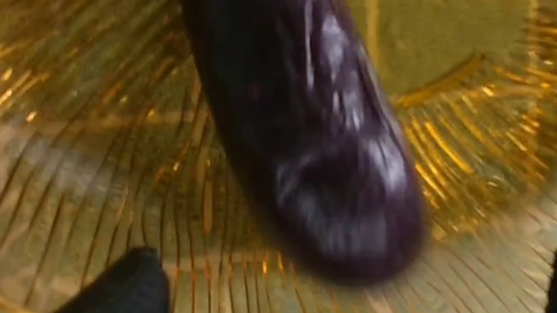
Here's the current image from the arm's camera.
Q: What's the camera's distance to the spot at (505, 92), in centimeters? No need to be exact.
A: About 21cm.
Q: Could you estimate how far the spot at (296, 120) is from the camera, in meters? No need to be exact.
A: About 0.16m.
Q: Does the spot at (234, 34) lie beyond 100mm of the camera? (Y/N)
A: Y.
